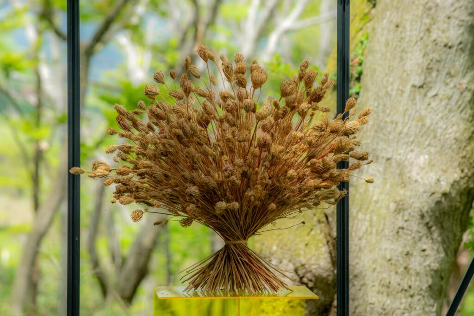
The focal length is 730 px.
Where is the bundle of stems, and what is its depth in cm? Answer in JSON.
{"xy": [232, 159], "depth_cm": 121.8}
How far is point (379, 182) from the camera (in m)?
1.515
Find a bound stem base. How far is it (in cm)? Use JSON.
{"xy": [234, 272], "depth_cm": 124.9}
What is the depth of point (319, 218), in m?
1.538
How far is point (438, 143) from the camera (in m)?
1.505
